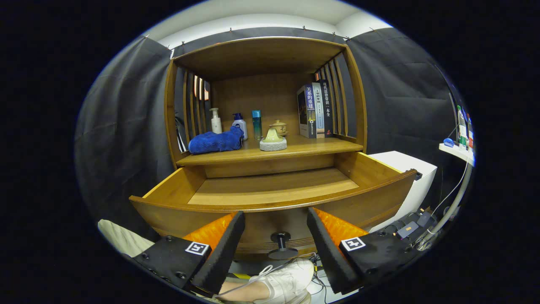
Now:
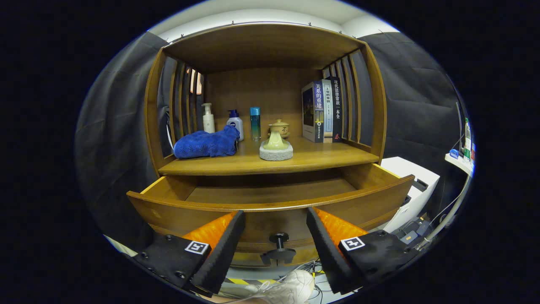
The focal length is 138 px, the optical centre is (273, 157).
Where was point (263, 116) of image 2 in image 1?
[264, 118]
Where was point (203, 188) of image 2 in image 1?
[213, 180]
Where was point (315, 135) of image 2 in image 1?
[309, 132]
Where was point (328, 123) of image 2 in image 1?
[320, 121]
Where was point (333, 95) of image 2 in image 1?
[322, 96]
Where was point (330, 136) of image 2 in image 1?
[322, 132]
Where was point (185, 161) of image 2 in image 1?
[198, 155]
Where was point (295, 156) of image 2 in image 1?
[290, 147]
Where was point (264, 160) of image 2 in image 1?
[263, 151]
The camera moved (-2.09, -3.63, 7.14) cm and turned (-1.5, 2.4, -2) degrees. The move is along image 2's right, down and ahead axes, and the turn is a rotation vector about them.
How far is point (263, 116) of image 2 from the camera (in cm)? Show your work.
Same point in image 1: (264, 118)
Lens distortion: too large to triangulate
Estimated depth ~ 56.8 cm
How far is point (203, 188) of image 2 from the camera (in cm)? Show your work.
Same point in image 1: (213, 180)
Lens distortion: too large to triangulate
Estimated depth ~ 37.8 cm
